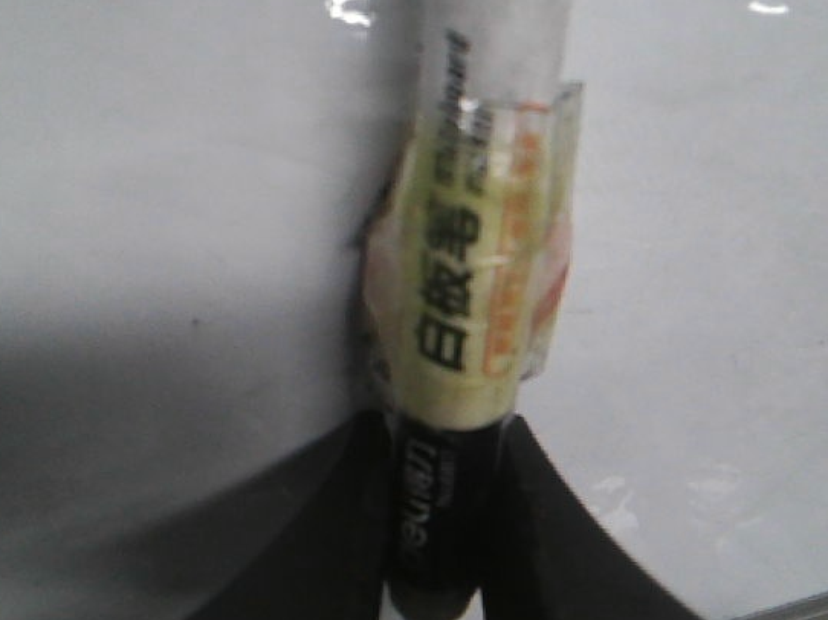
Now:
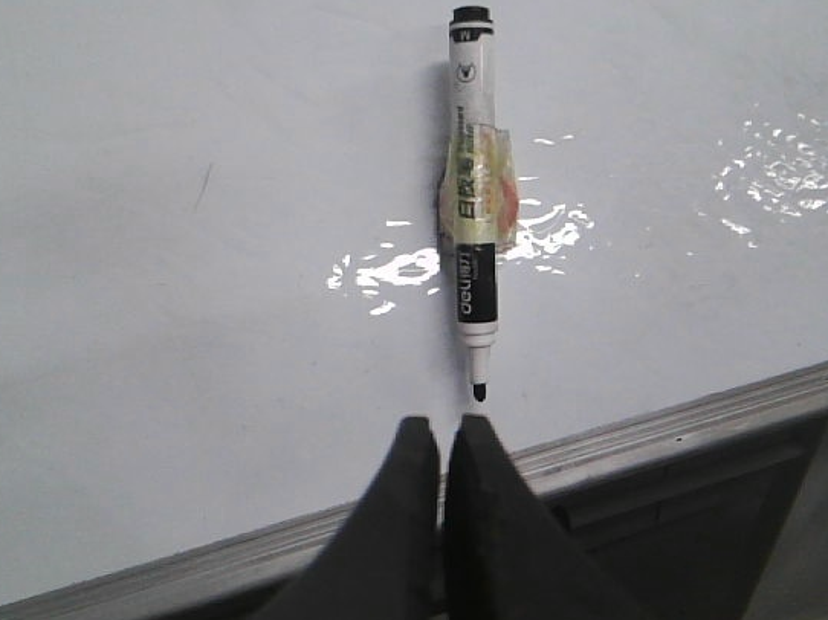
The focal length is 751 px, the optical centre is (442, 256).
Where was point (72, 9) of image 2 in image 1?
out of view
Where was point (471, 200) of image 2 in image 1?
[458, 325]
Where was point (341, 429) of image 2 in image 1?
out of view
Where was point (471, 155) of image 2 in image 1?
[476, 199]
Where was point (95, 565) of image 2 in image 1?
out of view
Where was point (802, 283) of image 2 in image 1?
out of view
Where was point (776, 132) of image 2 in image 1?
out of view
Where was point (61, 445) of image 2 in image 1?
out of view
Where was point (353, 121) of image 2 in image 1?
[117, 1]
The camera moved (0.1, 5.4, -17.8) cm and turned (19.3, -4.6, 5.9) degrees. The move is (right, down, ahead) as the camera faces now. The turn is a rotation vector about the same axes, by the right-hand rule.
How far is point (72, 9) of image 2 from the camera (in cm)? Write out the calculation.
Match in image 1: out of view, so can't triangulate
Estimated depth ≈ 25.5 cm
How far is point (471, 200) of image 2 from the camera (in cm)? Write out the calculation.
Match in image 1: (458, 325)
Lens distortion: small
With the camera's turn undone = (458, 325) rotated by (-19.3, 4.6, -5.9) degrees = (545, 594)
Shift in y = 594 - 200 = 394 px
Pixels from centre = 594 - 256 = 338 px
Depth = (focal length * move down - pixels from centre * move ahead) / shift = (751 * 5.4 - 338 * (-17.8)) / 394 = (4055.4 - (-6016.4)) / 394 = 10071.8 / 394 = 25.6 cm
